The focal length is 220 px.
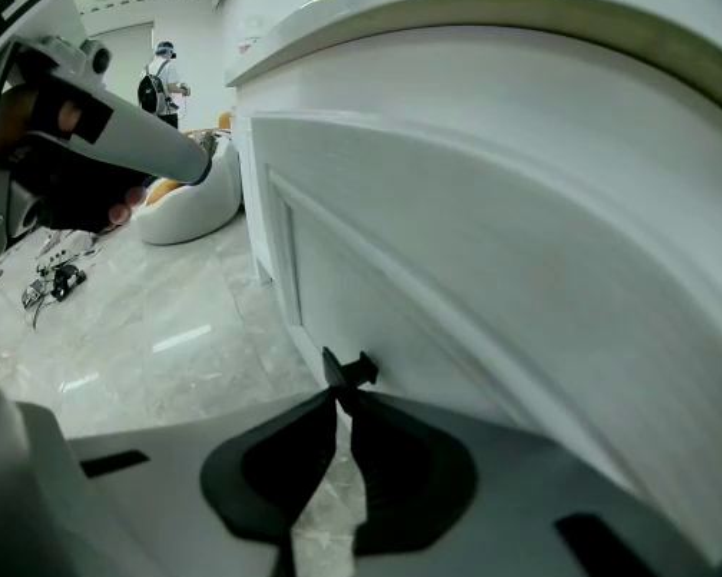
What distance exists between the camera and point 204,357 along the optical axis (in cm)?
64.8

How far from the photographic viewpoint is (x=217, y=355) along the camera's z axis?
0.66 metres

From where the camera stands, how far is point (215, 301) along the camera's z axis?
33.12 inches

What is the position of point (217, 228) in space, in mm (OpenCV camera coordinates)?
(-996, -420, 1302)

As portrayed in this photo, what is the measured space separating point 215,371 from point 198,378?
0.216 ft

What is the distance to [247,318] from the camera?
0.80m

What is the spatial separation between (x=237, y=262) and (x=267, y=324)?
482 mm

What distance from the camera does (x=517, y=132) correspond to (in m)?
0.11

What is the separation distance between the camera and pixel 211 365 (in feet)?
2.07

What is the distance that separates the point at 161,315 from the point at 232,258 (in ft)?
1.56

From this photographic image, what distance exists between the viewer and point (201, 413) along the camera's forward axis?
512mm

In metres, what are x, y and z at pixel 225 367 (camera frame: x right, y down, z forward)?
(-0.459, 0.270, 0.638)

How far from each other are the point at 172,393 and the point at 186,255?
2.824 ft

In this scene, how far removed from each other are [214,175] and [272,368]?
3.855 ft

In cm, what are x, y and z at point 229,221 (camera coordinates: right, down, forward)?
(-95.8, -49.6, 139.8)

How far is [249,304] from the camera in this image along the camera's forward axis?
2.800 ft

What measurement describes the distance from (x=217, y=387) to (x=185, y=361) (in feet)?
0.57

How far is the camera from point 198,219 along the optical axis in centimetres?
114.6
